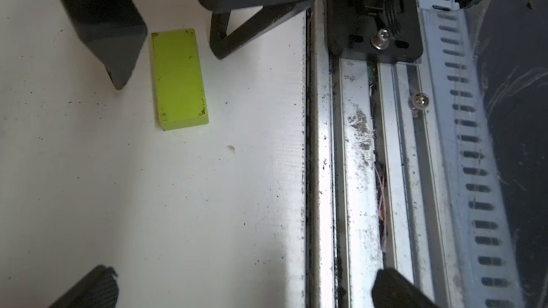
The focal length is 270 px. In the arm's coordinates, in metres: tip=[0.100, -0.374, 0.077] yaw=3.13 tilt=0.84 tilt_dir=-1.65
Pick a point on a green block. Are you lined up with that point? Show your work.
Green block: pixel (180, 92)
Spot straight below the gripper: (237, 264)
Error right in the image ≈ -0.038 m
Error up in the image ≈ 0.093 m
Image right, in the arm's axes = (cos(yaw), sin(yaw)) = (cos(3.13), sin(3.13)) = (-1.000, 0.012)
Image up, in the arm's axes = (-sin(yaw), cos(yaw)) = (-0.012, -1.000)
Move = error right × image right + error up × image up = -0.038 × (-1.000, 0.012) + 0.093 × (-0.012, -1.000) = (0.037, -0.093) m
Target = tip + move = (0.100, -0.374) + (0.037, -0.093) = (0.137, -0.467) m
Distance to move = √(0.037² + (-0.093)²) = 0.100 m
Lined up (within 0.02 m)? 0.100 ≥ 0.02, so no
